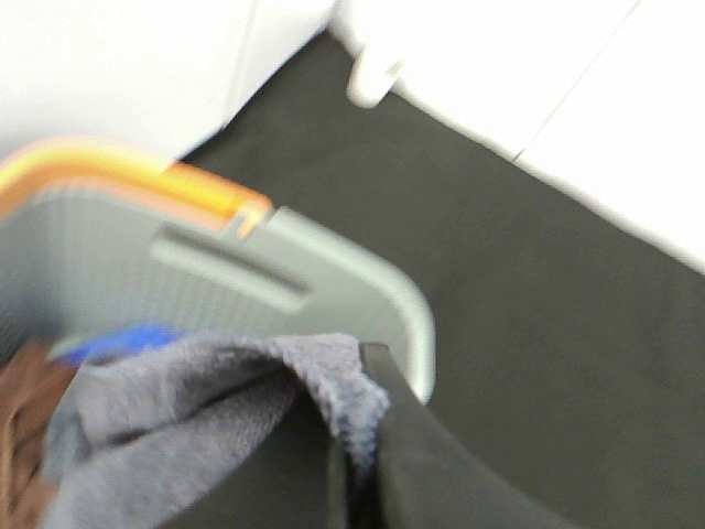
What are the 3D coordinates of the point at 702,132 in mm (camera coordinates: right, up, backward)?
(533, 163, -832)

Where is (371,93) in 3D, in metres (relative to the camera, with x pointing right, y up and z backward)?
(0.034, 0.230, -0.851)

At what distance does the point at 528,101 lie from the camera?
35.29 inches

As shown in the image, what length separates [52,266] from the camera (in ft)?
1.22

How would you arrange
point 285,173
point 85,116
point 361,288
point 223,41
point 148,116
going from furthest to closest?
point 285,173
point 223,41
point 148,116
point 85,116
point 361,288

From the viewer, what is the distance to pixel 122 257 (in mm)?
383

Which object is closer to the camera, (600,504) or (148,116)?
(148,116)

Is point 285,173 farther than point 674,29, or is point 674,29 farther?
point 674,29

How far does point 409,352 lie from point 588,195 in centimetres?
71.3

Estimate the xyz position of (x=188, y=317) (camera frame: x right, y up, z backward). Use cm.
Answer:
(-12.5, -6.0, -42.2)

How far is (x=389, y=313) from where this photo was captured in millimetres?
356

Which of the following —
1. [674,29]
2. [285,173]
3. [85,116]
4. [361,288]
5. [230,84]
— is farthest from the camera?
[674,29]

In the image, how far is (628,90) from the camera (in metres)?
0.84

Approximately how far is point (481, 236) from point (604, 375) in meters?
0.22

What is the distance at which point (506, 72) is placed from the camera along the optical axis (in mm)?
884

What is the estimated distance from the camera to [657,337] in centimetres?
73.3

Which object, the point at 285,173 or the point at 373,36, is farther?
the point at 373,36

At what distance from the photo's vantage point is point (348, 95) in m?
0.83

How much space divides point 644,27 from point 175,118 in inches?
26.31

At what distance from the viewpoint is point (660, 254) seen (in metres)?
0.88

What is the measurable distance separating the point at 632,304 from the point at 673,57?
0.36 m

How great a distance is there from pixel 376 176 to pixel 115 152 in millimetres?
433

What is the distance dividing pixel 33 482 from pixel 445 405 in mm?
356
